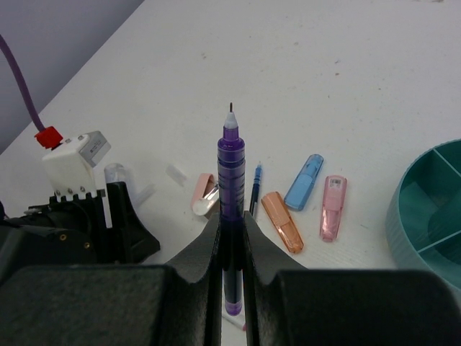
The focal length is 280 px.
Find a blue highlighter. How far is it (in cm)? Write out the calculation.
Position in the image: (300, 191)
Endpoints: (297, 177), (313, 185)
Span in the image = √((313 - 297)² + (185 - 177)²) = 18 px
True span ≈ 2.4 cm
Depth = focal length × true span / span in the image = 280 × 2.4 / 18 = 37.3 cm
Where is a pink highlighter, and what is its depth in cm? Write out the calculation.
Position in the image: (335, 183)
Endpoints: (326, 241), (337, 175)
Span in the image = √((337 - 326)² + (241 - 175)²) = 67 px
True span ≈ 8.6 cm
Depth = focal length × true span / span in the image = 280 × 8.6 / 67 = 35.9 cm
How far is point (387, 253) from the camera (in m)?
0.322
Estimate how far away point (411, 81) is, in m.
0.413
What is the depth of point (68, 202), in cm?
28.1
